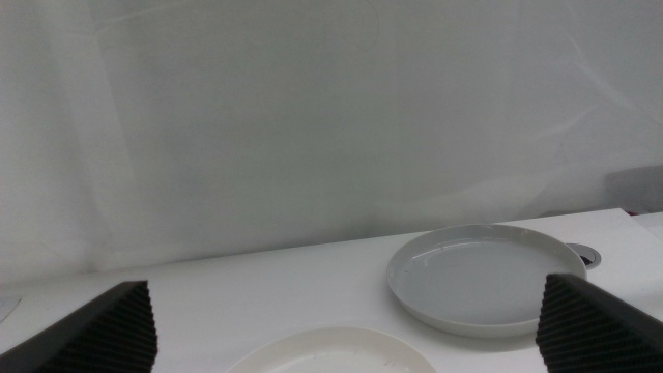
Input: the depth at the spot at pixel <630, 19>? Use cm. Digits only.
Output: 57.1
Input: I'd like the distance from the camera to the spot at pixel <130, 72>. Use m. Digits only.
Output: 0.547
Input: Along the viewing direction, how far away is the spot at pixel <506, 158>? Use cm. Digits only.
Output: 61.9
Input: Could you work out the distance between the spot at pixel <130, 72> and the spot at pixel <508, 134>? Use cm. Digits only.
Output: 47.2
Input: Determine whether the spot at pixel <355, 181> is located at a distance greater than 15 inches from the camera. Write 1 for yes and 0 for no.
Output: 1
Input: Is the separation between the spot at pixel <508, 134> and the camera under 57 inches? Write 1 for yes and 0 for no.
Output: 1
